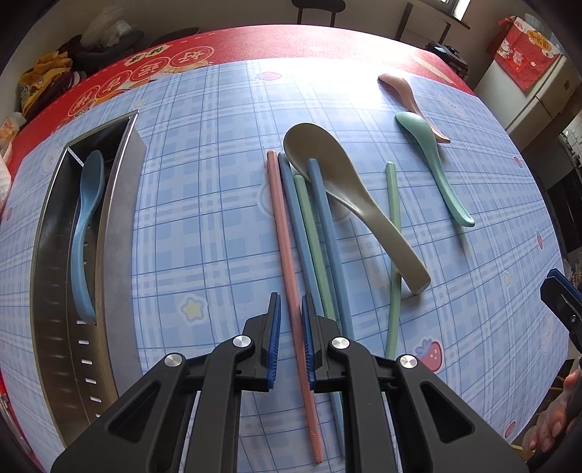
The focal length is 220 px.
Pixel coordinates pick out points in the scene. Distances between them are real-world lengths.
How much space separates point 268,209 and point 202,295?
0.070 metres

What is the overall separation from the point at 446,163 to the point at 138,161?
292mm

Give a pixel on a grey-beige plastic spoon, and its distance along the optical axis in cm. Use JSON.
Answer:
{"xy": [349, 193], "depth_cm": 14.3}

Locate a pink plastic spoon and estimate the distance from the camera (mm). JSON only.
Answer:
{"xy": [407, 95], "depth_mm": 202}

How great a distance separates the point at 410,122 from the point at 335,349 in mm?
219

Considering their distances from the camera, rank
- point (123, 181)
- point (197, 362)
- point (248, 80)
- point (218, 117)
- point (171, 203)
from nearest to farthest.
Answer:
point (197, 362) → point (123, 181) → point (171, 203) → point (218, 117) → point (248, 80)

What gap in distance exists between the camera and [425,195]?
16.5 centimetres

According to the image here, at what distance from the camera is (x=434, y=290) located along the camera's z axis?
13.7 centimetres

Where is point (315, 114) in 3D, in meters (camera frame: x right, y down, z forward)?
(0.024, -0.119, 0.185)

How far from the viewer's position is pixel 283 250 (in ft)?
0.449

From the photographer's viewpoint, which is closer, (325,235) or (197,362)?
(197,362)

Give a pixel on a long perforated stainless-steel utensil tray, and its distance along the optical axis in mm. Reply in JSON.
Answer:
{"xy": [120, 233], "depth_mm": 114}

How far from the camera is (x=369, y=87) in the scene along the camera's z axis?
8.48 inches

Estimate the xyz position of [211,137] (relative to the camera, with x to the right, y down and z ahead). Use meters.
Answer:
(-0.066, -0.088, 0.167)

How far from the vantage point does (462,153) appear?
19.5 centimetres

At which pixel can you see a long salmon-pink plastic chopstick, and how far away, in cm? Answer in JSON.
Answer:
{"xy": [284, 226], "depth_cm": 14.2}

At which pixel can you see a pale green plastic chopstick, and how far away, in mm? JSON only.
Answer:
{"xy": [313, 233], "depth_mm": 144}

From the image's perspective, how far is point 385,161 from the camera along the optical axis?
0.172m

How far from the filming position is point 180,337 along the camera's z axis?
11.6cm

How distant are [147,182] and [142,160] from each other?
2.6cm

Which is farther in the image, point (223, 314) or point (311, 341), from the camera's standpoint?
point (223, 314)

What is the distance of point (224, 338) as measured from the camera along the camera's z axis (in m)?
0.119

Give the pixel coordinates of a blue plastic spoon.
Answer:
[92, 181]
